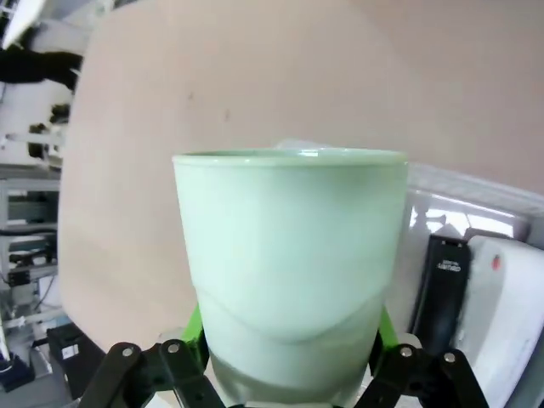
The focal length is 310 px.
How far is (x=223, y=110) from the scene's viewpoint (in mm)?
310

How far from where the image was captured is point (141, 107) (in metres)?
0.372

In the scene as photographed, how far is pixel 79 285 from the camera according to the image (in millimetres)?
476

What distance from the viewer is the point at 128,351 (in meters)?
0.093

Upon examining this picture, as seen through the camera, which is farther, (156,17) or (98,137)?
(98,137)

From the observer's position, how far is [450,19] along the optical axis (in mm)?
201

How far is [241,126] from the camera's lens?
0.300m

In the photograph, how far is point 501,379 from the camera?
5.32 inches

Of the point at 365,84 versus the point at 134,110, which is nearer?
the point at 365,84

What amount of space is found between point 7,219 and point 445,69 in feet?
6.713

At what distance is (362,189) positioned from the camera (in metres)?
0.071

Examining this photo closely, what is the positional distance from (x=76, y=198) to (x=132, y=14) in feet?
1.074

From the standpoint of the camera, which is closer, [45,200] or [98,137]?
[98,137]

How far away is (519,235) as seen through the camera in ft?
0.614

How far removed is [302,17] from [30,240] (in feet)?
6.769

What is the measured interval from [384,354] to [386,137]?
0.610 feet

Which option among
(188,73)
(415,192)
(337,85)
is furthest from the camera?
(188,73)

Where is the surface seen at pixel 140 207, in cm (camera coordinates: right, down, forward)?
(-17.2, -0.4, 37.5)

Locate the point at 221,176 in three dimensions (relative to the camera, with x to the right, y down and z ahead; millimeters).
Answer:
(-12, -8, 72)

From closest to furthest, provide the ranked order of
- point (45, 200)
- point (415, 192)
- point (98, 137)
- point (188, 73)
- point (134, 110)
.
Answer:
point (415, 192)
point (188, 73)
point (134, 110)
point (98, 137)
point (45, 200)

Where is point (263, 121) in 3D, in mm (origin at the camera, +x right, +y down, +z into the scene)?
(-8, -86, 288)

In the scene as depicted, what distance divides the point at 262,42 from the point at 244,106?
0.240 feet
